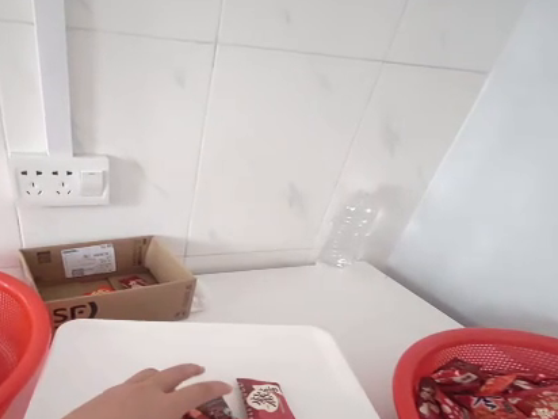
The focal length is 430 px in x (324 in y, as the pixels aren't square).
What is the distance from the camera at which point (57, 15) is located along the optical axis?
0.44 metres

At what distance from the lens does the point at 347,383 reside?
408 mm

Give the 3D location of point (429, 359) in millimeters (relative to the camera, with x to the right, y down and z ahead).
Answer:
(163, 221, 485)

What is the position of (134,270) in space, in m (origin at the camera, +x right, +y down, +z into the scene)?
(-0.235, 0.131, 0.654)

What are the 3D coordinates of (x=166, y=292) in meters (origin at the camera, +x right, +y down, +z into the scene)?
(-0.145, 0.142, 0.524)

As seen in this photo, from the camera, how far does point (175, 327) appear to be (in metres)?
0.45

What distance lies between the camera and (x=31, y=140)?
1.598 ft

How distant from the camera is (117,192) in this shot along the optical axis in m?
0.59

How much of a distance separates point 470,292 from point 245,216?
1.361ft

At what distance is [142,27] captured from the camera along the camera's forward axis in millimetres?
501

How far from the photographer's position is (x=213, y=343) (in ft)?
1.41

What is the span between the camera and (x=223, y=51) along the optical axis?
0.56 metres

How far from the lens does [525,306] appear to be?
696 mm
